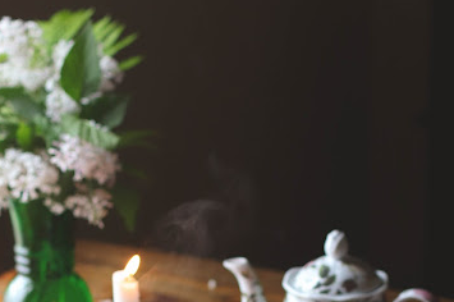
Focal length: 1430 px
How far does the teapot lid seen at 335,273 sit from the green glass vase seen at 45,279?

0.36 m

Along its longest axis, how long is the teapot lid?

0.10 m

